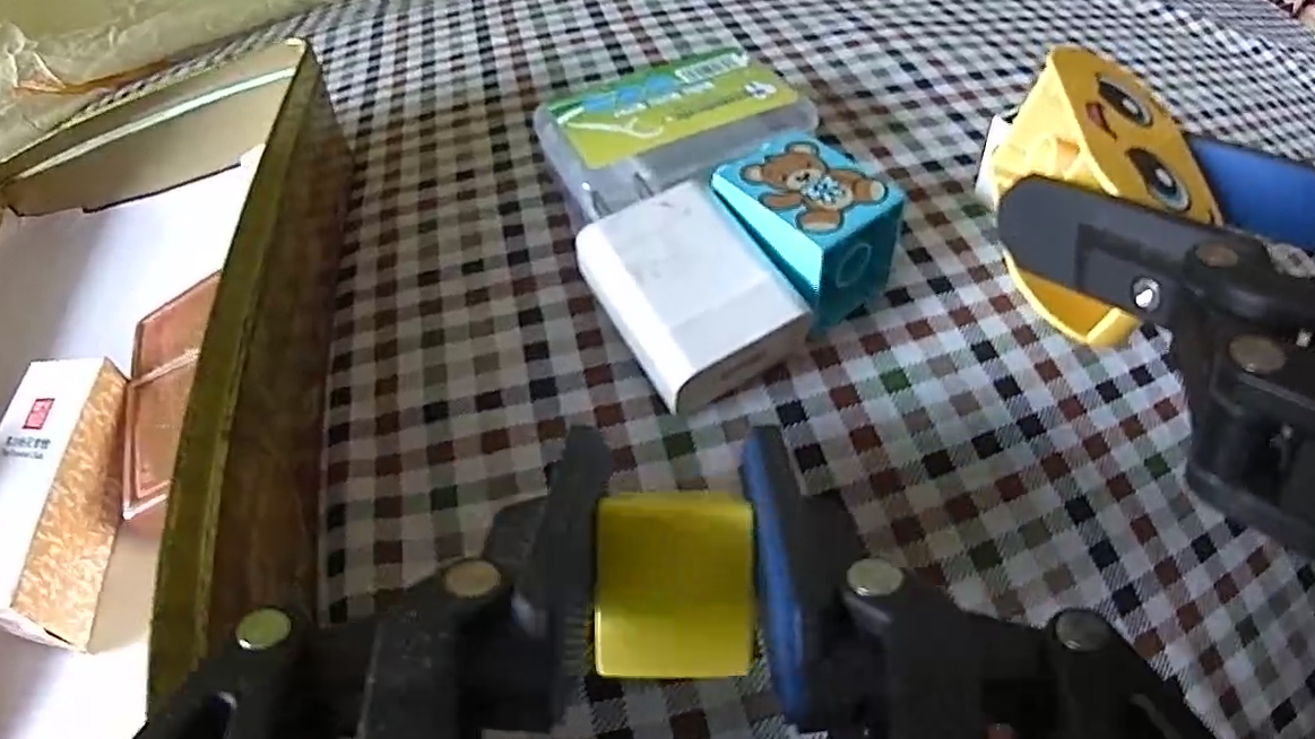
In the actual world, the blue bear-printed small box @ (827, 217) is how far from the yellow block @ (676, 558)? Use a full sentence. The real-world distance between the blue bear-printed small box @ (827, 217) and the yellow block @ (676, 558) is approximately 8.8 centimetres.
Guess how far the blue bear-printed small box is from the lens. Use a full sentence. Along the camera's viewing axis, the blue bear-printed small box is 15.6 centimetres out.
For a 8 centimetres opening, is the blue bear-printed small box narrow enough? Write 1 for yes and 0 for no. 1
